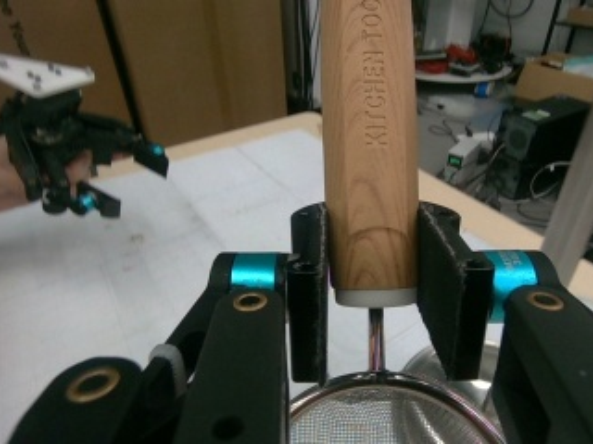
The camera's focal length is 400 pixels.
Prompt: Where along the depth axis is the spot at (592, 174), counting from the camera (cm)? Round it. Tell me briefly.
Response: The range from the camera to the spot at (592, 174) is 17 cm.

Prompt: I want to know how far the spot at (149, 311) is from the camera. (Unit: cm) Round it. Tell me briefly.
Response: The spot at (149, 311) is at a depth of 40 cm.

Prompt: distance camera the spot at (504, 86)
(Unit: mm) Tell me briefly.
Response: The distance from the camera to the spot at (504, 86) is 2726 mm.

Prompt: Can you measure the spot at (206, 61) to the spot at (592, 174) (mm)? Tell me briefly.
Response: Between the spot at (206, 61) and the spot at (592, 174), the distance is 1860 mm.

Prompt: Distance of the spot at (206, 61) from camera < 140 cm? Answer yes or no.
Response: No

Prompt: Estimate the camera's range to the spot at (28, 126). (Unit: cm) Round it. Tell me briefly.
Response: The spot at (28, 126) has a depth from the camera of 38 cm.

